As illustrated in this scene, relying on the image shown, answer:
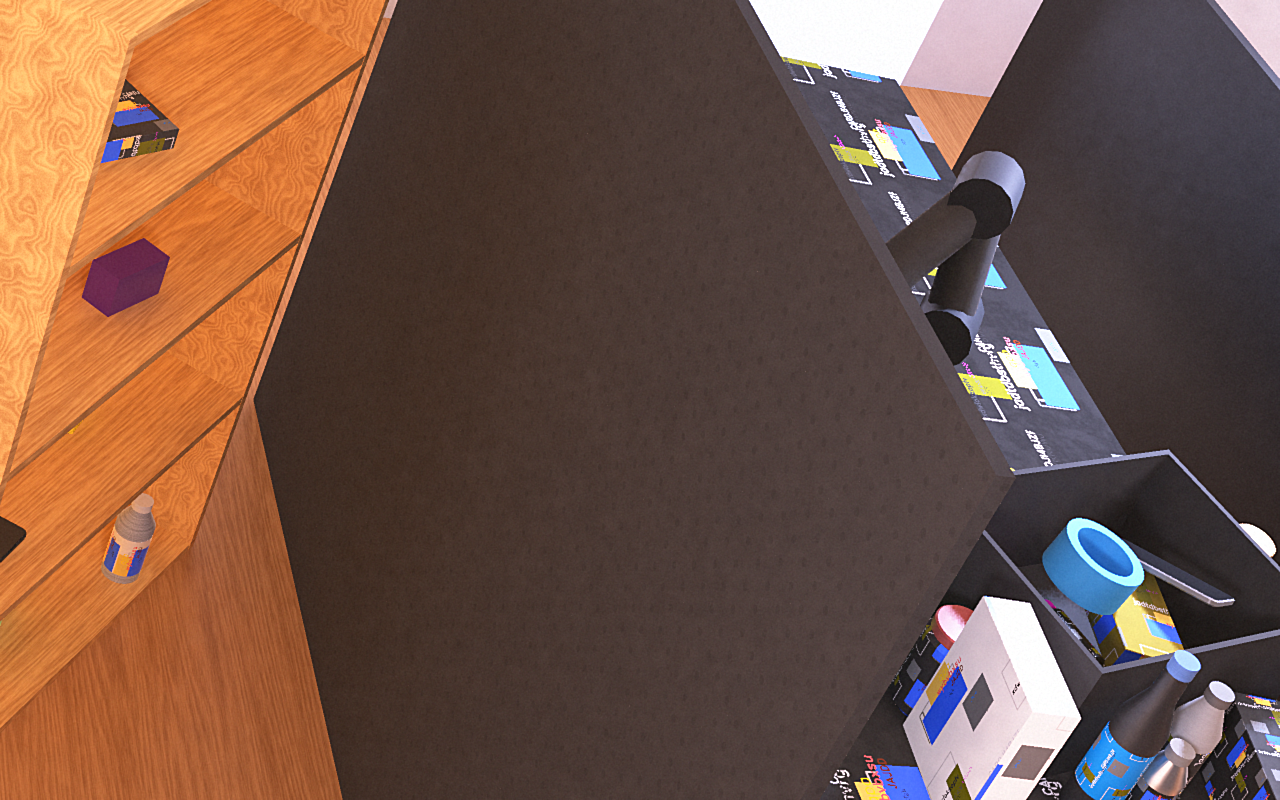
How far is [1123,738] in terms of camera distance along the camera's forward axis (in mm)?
2484

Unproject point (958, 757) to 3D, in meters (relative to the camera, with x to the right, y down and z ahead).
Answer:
(0.329, 0.369, 2.451)

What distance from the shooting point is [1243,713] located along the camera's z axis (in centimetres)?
265.6

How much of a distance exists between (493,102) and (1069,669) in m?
1.12

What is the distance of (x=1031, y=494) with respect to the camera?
9.097ft

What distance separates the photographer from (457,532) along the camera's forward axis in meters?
3.06

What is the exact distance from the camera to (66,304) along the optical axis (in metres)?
2.97

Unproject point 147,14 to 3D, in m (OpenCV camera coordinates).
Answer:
(-0.498, -0.390, 2.400)

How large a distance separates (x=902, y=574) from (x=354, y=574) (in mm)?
1458

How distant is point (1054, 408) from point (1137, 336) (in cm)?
36.9

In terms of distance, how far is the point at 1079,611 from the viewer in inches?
112.52

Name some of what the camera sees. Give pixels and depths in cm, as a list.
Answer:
- box (992,709): 240.6 cm

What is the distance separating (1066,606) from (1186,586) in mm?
190

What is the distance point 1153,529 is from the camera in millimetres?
2915

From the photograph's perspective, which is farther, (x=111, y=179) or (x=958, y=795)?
(x=111, y=179)

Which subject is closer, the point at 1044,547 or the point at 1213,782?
the point at 1213,782

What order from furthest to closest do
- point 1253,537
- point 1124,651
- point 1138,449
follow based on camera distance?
point 1138,449
point 1253,537
point 1124,651

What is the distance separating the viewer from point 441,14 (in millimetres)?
3347
